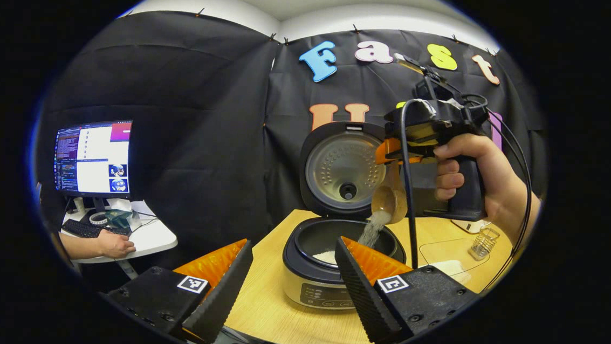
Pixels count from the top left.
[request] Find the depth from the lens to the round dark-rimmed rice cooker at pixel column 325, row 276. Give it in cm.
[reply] 18.6 cm
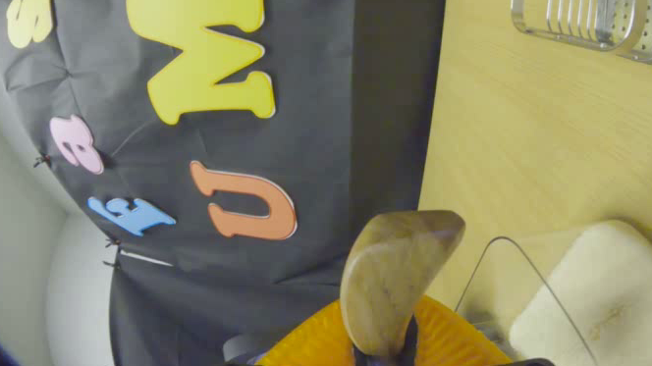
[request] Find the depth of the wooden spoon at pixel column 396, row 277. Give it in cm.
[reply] 9.5 cm
